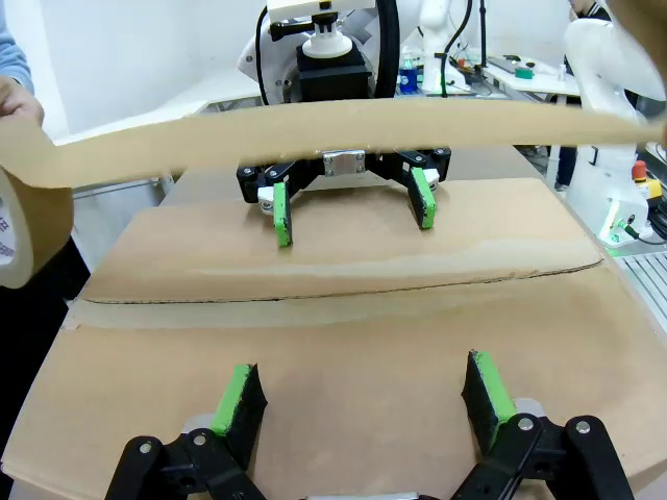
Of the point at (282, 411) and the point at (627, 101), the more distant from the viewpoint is the point at (627, 101).
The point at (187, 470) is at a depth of 8.8 cm.
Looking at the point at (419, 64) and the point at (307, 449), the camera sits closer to the point at (307, 449).
